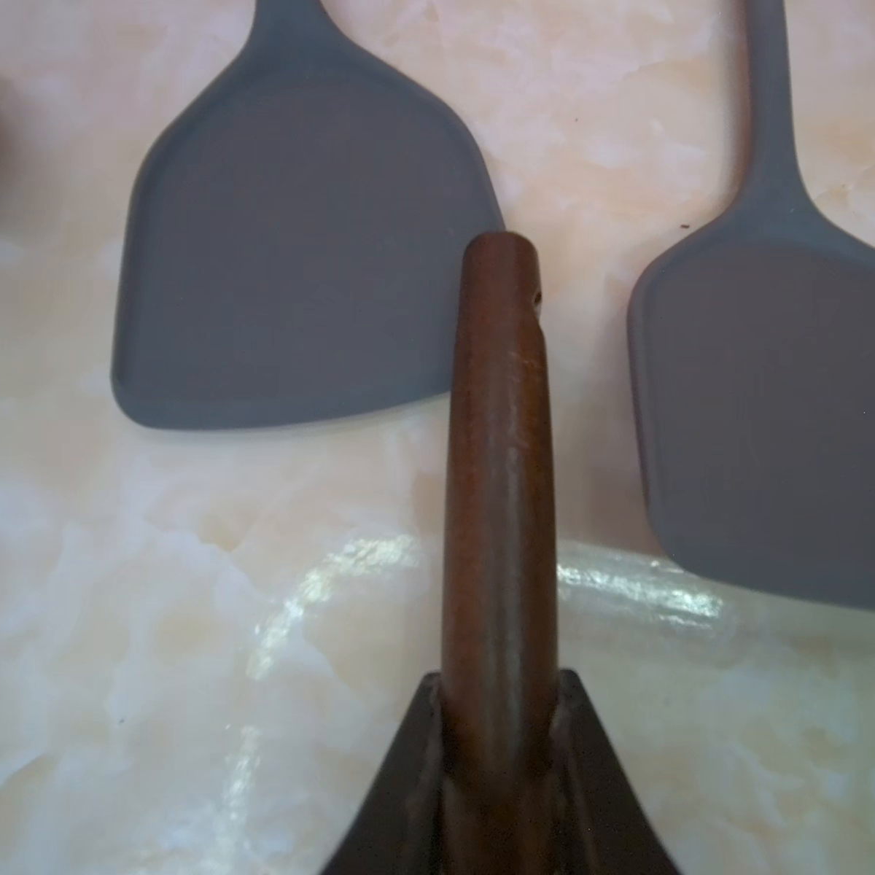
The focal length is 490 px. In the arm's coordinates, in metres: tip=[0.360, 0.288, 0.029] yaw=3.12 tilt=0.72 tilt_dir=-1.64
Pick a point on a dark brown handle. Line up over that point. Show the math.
Dark brown handle: pixel (507, 800)
Spot straight below the gripper: (496, 701)
Gap right in the image: about 0.000 m
Gap up in the image: about -0.007 m
Image right, in the arm's axes = (cos(yaw), sin(yaw)) = (cos(3.12), sin(3.12)) = (-1.000, 0.022)
Image up, in the arm's axes = (-sin(yaw), cos(yaw)) = (-0.022, -1.000)
Move = gap right * image right + gap up * image up = 0.000 * (-1.000, 0.022) + (-0.007) * (-0.022, -1.000) = (0.000, 0.007) m
New position = tip + move = (0.360, 0.288) + (0.000, 0.007) = (0.360, 0.295) m
Distance to move = sqrt(0.000^2 + 0.007^2) = 0.007 m
Already lined up (within 0.02 m)? 0.007 < 0.02, so yes
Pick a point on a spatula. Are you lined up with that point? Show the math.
Spatula: pixel (837, 484)
Spot straight below the gripper: (496, 701)
Gap right in the image: about 0.080 m
Gap up in the image: about 0.042 m
Image right, in the arm's axes = (cos(yaw), sin(yaw)) = (cos(3.12), sin(3.12)) = (-1.000, 0.022)
Image up, in the arm's axes = (-sin(yaw), cos(yaw)) = (-0.022, -1.000)
Move = gap right * image right + gap up * image up = 0.080 * (-1.000, 0.022) + 0.042 * (-0.022, -1.000) = (-0.081, -0.040) m
New position = tip + move = (0.360, 0.288) + (-0.081, -0.040) = (0.279, 0.248) m
Distance to move = sqrt((-0.081)^2 + (-0.040)^2) = 0.090 m
Lined up (within 0.02 m)? 0.090 >= 0.02, so no
